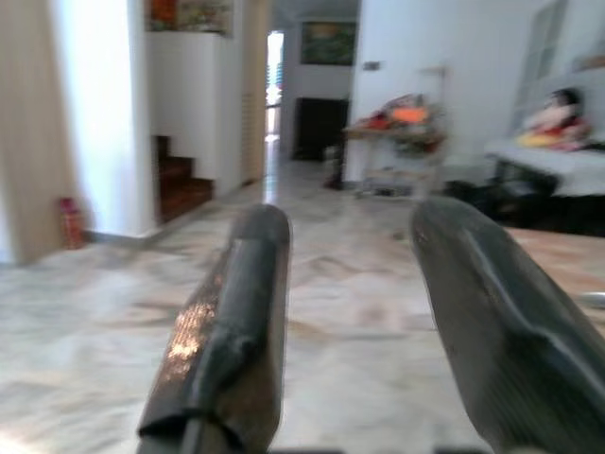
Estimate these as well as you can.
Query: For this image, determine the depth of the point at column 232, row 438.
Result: Approx. 6.8 centimetres
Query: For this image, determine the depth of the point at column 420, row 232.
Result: Approx. 9.4 centimetres
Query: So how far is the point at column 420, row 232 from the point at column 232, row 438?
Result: Approx. 6.1 centimetres
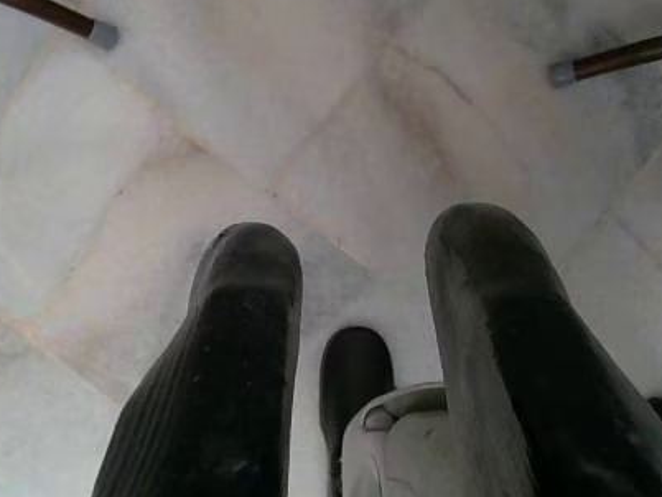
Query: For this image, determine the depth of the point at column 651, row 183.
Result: Approx. 68.7 centimetres
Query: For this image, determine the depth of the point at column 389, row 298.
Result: Approx. 66.5 centimetres
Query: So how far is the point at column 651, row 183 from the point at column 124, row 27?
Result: Approx. 56.4 centimetres
